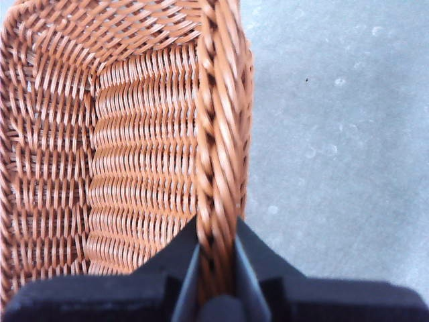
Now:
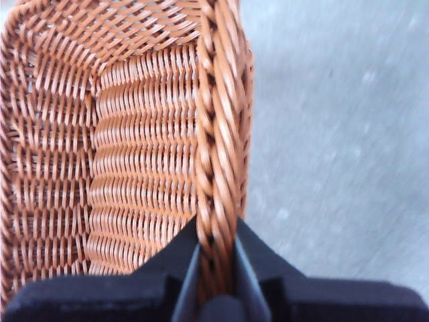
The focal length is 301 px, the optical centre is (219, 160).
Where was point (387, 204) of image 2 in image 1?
[364, 193]
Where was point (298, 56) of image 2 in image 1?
[277, 66]
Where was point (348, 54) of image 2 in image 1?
[321, 63]
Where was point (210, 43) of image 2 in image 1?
moved
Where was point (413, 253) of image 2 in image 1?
[390, 236]
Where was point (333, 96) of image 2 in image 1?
[310, 100]
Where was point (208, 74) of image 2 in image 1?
moved
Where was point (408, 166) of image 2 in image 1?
[380, 158]
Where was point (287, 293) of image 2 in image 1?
on the gripper
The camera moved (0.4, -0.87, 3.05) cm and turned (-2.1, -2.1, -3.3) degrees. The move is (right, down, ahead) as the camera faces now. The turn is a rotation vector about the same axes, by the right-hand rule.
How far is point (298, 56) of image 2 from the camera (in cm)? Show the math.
Same point in image 1: (277, 66)
Lens distortion: small
Without the rotation = (277, 66) rotated by (2.1, 2.1, 3.3) degrees = (295, 57)
Disparity in x = 295 - 298 = -3 px, too small to triangulate
Estimated depth: about 37.7 cm
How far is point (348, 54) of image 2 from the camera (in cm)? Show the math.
Same point in image 1: (321, 63)
Lens distortion: small
Without the rotation = (321, 63) rotated by (2.1, 2.1, 3.3) degrees = (341, 56)
Disparity in x = 341 - 348 = -7 px, too small to triangulate
Estimated depth: about 36.0 cm
